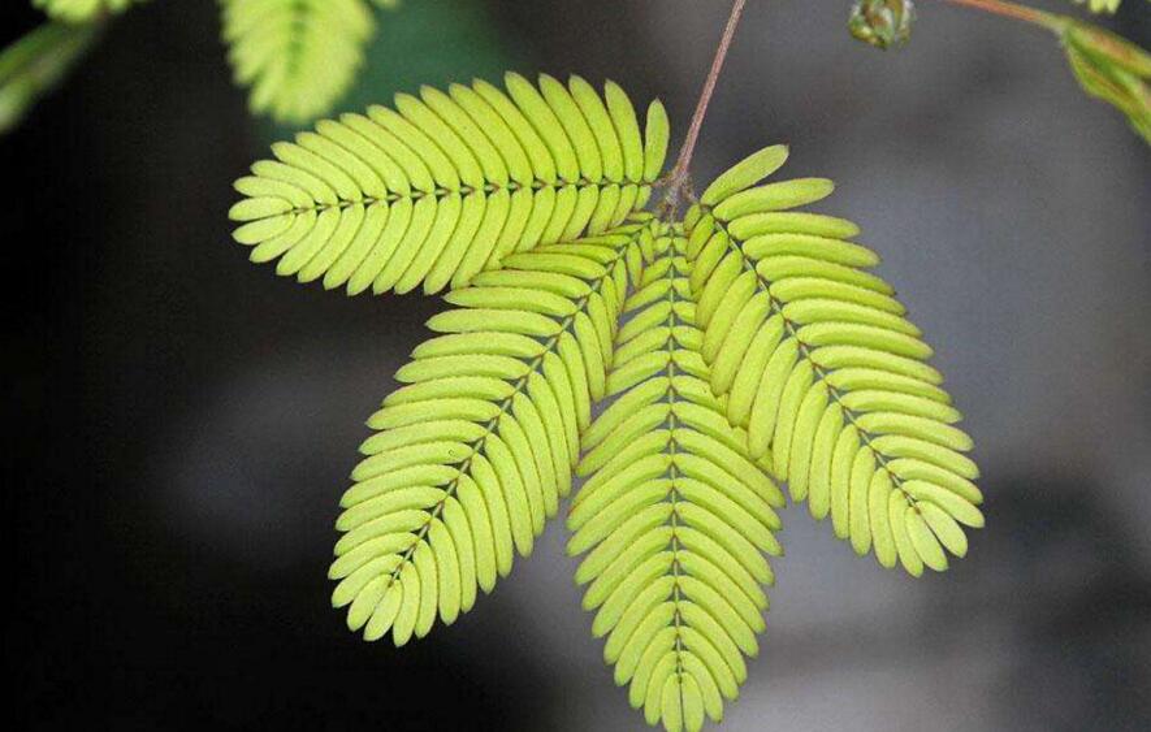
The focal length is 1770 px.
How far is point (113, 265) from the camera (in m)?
0.24
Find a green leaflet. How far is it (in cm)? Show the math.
Position in the image: (829, 368)
Edges: (719, 181), (942, 567)
Apparent span = sqrt((942 - 719)^2 + (567 - 181)^2) = 446 px
Physical span: about 5.0 cm
Depth = focal length * physical span / apparent span = 1770 * 5.0 / 446 = 19.8 cm
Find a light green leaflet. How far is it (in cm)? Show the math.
Position in the image: (449, 183)
Edges: (238, 230), (663, 137)
Apparent span = sqrt((663 - 238)^2 + (230 - 137)^2) = 435 px
Physical span: about 4.8 cm
Depth = focal length * physical span / apparent span = 1770 * 4.8 / 435 = 19.5 cm
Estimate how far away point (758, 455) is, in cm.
19.8
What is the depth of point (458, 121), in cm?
19.7
